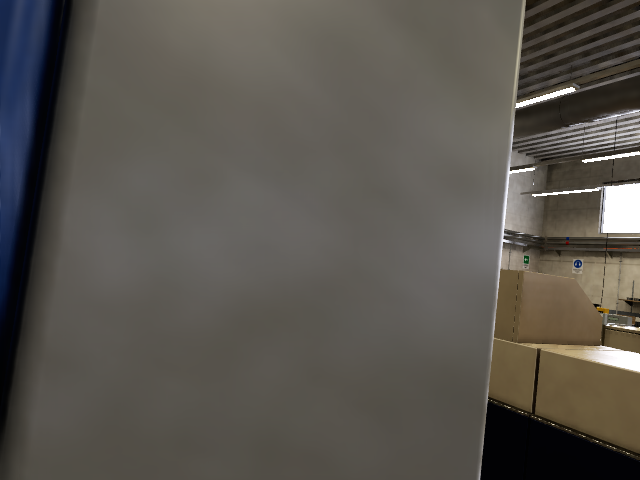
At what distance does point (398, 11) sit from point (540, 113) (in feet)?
24.483

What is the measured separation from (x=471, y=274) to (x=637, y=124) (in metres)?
10.358

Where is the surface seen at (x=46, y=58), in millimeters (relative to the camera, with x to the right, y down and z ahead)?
(-69, -46, 114)

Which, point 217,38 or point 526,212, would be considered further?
point 526,212

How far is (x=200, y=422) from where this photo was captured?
12.8cm

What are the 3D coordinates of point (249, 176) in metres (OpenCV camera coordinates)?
(-0.021, -0.019, 0.134)

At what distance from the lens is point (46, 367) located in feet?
0.360

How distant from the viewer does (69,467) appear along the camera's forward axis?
0.112 metres

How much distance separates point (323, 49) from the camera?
0.146 m

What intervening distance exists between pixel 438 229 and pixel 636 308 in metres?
11.370

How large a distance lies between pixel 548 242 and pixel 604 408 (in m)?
10.469

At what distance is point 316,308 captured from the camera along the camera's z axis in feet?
0.477

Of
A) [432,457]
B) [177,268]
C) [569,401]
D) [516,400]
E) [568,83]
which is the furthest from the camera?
[568,83]

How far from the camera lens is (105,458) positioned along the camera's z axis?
116mm

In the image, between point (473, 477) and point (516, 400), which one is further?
point (516, 400)

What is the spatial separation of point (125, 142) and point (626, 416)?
2081 mm

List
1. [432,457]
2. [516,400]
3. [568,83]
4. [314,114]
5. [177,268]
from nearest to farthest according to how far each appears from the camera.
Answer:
[177,268] < [314,114] < [432,457] < [516,400] < [568,83]

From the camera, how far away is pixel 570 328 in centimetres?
231.8

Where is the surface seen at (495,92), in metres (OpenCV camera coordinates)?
(0.072, -0.060, 0.185)

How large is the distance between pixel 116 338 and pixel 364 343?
7.8cm

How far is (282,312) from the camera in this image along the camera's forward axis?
0.140m

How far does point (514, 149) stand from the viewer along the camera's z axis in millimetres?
10804
